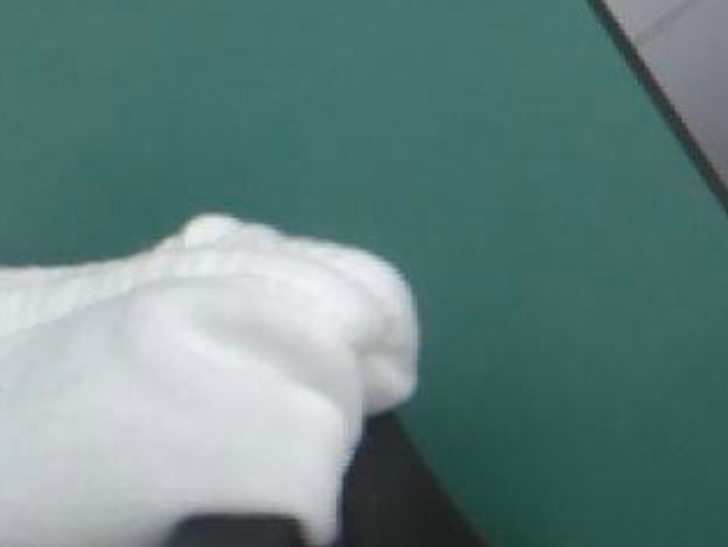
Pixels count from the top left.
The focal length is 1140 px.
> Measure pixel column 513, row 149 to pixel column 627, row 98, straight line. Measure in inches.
0.9 inches.
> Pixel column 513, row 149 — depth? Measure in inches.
7.9 inches.
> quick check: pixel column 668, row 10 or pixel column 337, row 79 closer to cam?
Pixel column 337, row 79.
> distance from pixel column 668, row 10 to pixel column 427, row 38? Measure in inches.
6.0 inches.
